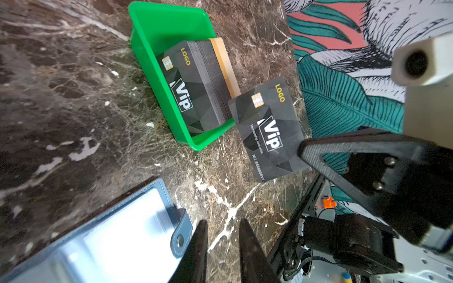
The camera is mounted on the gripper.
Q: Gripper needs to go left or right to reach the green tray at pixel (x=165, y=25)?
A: left
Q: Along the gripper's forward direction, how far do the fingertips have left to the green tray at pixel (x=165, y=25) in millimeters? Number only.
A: 139
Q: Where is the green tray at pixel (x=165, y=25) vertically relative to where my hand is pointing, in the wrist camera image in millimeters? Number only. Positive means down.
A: -111
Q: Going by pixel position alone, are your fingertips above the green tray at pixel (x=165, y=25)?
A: no
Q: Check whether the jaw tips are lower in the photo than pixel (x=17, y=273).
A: no
